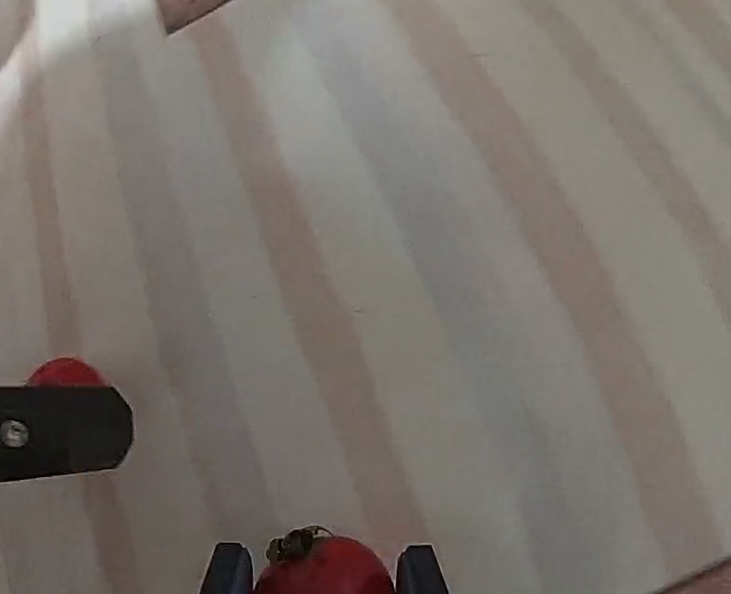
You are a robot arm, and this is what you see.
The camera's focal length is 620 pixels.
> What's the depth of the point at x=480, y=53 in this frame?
I'd say 0.176 m.
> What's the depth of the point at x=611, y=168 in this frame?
I'd say 0.155 m.
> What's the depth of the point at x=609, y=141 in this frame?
I'd say 0.157 m.
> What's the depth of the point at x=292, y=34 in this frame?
I'd say 0.196 m.
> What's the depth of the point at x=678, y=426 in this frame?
I'd say 0.131 m.
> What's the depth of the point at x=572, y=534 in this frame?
I'd say 0.129 m.
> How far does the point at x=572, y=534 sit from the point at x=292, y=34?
They're about 0.172 m apart.
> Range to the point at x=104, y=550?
Looks like 0.154 m.
